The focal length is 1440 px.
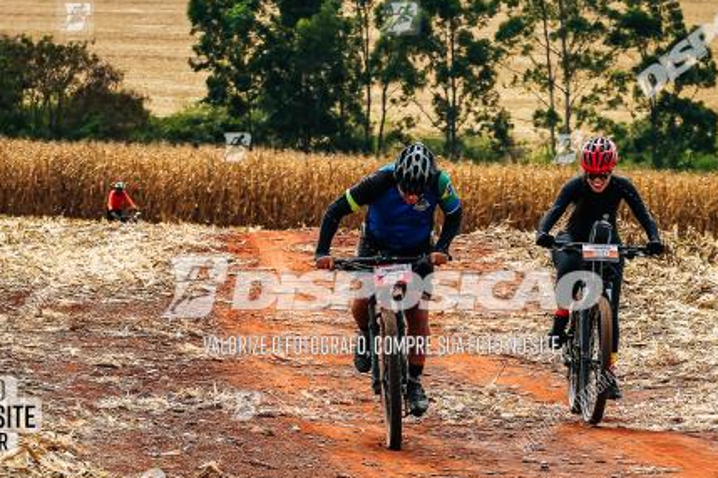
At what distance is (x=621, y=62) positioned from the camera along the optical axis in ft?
249

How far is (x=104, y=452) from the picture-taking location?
10262 mm

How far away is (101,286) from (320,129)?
32.9 m

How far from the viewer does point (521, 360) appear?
1592 cm

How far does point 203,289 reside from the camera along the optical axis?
1975 cm

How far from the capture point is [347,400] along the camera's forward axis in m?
13.4

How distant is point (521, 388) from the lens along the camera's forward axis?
14.2 m

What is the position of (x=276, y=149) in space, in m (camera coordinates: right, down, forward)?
(-2.73, -2.97, 48.35)

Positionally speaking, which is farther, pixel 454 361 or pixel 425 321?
pixel 454 361

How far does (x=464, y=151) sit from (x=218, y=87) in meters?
9.31

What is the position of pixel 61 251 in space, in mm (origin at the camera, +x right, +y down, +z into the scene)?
(-4800, 208, 23397)

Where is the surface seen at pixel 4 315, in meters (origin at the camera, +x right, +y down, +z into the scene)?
(-4.05, 0.87, 16.56)

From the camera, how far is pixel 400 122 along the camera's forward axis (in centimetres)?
5503

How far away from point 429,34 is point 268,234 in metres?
25.3

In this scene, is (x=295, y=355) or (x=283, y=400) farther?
(x=295, y=355)

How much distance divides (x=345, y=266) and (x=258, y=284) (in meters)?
10.1

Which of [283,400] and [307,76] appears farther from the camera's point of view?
[307,76]

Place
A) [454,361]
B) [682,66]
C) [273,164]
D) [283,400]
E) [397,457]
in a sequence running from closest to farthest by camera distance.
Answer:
1. [397,457]
2. [283,400]
3. [454,361]
4. [273,164]
5. [682,66]

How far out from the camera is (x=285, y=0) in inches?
2060

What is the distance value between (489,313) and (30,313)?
6.03 m

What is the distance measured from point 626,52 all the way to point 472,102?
584 cm

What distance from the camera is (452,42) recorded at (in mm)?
51838

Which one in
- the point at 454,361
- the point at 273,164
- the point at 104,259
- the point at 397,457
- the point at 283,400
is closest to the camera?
the point at 397,457
